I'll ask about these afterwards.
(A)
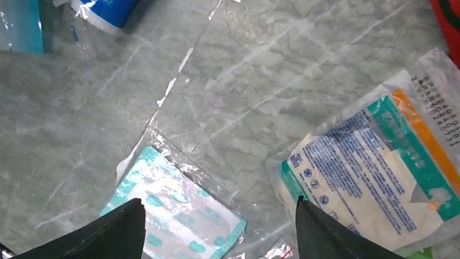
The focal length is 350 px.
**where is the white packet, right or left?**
Right.

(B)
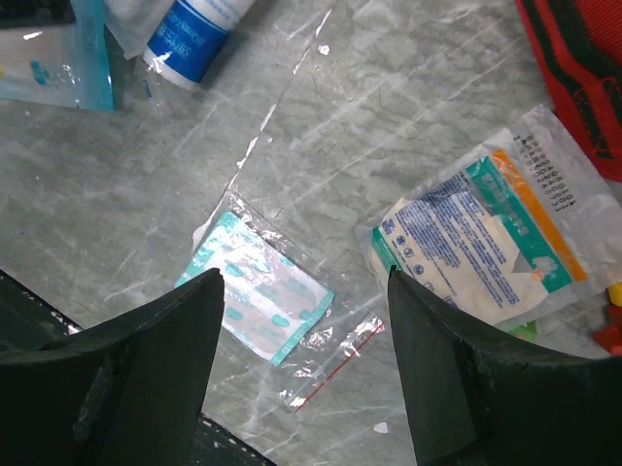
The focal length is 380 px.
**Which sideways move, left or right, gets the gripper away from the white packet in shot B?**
Left.

